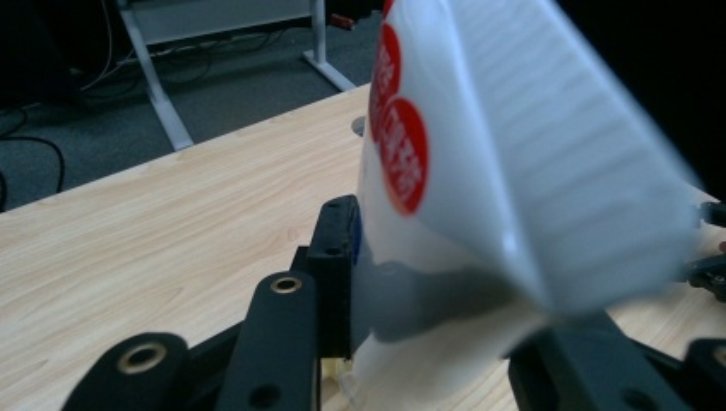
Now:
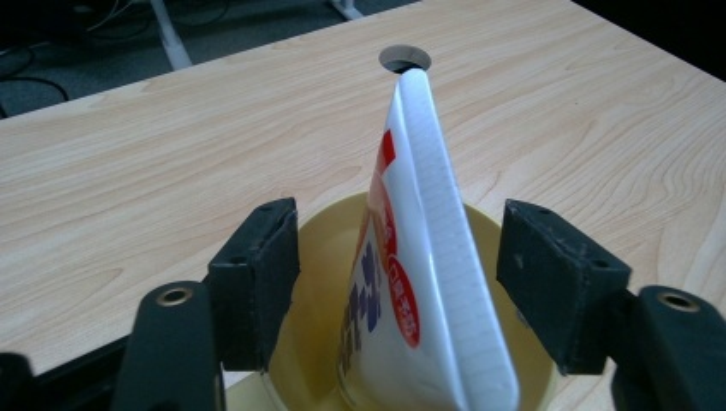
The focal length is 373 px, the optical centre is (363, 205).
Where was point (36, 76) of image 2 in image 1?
[30, 135]
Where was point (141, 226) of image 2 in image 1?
[191, 258]
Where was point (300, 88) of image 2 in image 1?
[295, 152]
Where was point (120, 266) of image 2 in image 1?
[181, 285]
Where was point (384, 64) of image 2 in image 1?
[354, 130]
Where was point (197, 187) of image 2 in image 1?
[228, 229]
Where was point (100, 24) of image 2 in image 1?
[90, 85]
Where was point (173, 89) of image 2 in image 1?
[200, 158]
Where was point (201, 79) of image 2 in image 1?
[220, 149]
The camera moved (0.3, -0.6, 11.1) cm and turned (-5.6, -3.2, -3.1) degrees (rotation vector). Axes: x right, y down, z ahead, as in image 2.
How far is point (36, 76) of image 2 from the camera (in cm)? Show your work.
Same point in image 1: (30, 135)
Lens distortion: small
Corrected for the turn = (30, 135) rotated by (5.6, 3.2, 3.1) degrees = (63, 83)
Parallax in x = 63 - 36 = 27 px
Pixels from centre = 63 - 363 = -300 px
Depth = (focal length · move right - pixels from centre · move ahead) / parallax = (373 · 0.3 - (-300) · 11.1) / 27 = (111.9 - (-3330)) / 27 = 3441.9 / 27 = 127.5 cm
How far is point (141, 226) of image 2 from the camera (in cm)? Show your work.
Same point in image 1: (191, 258)
Lens distortion: small
Corrected for the turn = (191, 258) rotated by (5.6, 3.2, 3.1) degrees = (215, 212)
Parallax in x = 215 - 141 = 74 px
Pixels from centre = 215 - 363 = -148 px
Depth = (focal length · move right - pixels from centre · move ahead) / parallax = (373 · 0.3 - (-148) · 11.1) / 74 = (111.9 - (-1642.8)) / 74 = 1754.7 / 74 = 23.7 cm
